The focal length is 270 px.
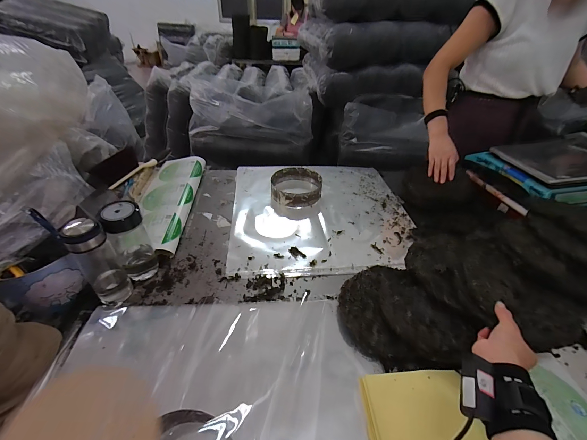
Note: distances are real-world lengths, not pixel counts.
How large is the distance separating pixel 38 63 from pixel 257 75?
1.404 meters

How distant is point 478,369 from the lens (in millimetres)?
346

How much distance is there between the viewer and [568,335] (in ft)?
1.503

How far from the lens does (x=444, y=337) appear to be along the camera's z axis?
49.8 centimetres

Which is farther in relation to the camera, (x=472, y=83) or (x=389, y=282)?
(x=472, y=83)

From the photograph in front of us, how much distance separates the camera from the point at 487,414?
0.319m

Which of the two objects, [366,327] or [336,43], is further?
[336,43]

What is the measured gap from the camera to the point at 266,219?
32.88 inches

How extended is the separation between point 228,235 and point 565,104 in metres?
1.527

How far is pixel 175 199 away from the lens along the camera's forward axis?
2.671ft

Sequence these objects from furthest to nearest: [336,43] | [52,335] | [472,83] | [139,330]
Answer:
1. [336,43]
2. [472,83]
3. [139,330]
4. [52,335]

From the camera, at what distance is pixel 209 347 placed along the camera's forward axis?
0.521 m

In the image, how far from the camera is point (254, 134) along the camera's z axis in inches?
61.39

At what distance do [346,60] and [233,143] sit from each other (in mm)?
743

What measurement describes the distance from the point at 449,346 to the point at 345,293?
0.679 ft

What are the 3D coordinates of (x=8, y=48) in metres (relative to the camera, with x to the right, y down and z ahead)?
(-0.742, -0.445, 0.707)

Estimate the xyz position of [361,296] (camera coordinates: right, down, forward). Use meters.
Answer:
(0.148, 0.168, 0.593)

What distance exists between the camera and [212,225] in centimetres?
80.0

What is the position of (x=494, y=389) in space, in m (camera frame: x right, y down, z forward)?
(0.250, 0.211, 0.339)

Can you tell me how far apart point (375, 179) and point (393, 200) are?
0.146 metres

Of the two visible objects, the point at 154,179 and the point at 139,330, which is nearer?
the point at 139,330

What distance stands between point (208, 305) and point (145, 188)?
547 millimetres

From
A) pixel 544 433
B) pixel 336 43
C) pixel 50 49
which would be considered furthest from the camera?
pixel 336 43
